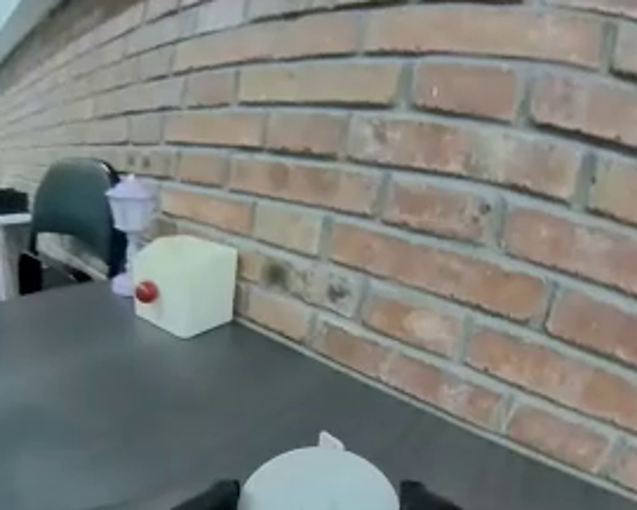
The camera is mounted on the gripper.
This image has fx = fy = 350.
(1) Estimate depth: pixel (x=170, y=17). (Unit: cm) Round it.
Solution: 56 cm
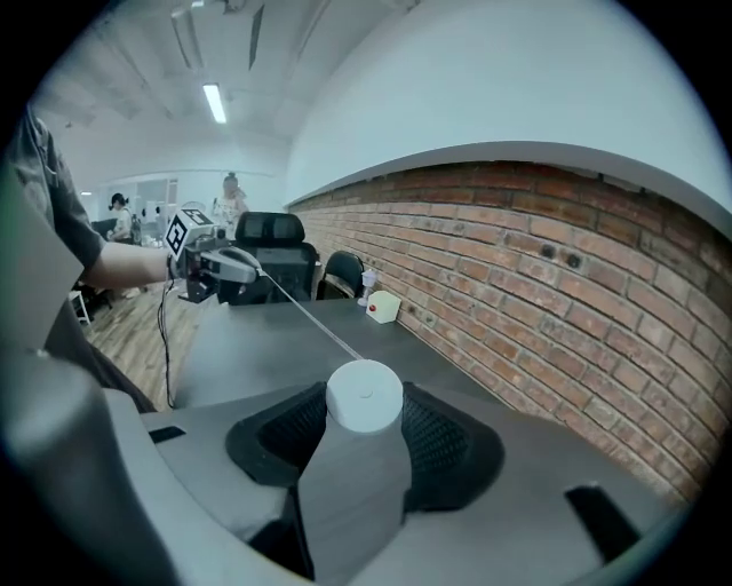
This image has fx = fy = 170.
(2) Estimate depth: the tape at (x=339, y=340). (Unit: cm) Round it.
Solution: 60 cm
